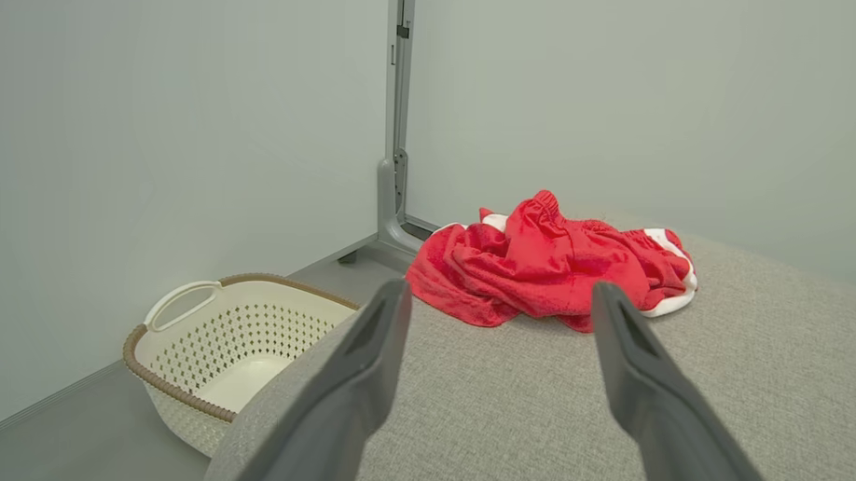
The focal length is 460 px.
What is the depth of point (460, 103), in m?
0.954
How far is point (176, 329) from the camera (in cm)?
62.8
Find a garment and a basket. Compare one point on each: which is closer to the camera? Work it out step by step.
Garment: pixel (546, 263), depth ≈ 33.9 cm
Basket: pixel (236, 351), depth ≈ 71.4 cm
Depths: 33.9 < 71.4
Closer: garment
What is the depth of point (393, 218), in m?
1.018
